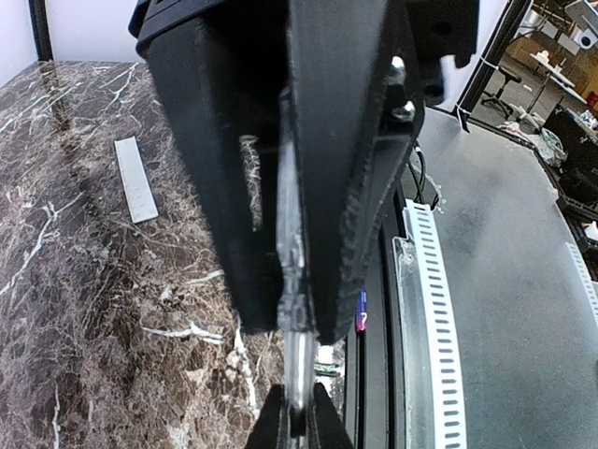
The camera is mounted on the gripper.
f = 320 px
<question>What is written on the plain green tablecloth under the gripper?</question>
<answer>There's no green tablecloth; the surface is brown, marble-patterned.</answer>
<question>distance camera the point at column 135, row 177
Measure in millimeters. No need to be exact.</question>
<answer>About 347 mm</answer>
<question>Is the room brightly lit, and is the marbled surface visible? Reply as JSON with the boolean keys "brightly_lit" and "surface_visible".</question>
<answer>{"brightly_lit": true, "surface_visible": true}</answer>
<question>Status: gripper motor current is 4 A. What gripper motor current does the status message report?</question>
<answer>The status message reports a gripper motor current of 4 A.</answer>
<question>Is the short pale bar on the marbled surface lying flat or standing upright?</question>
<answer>Lying flat.</answer>
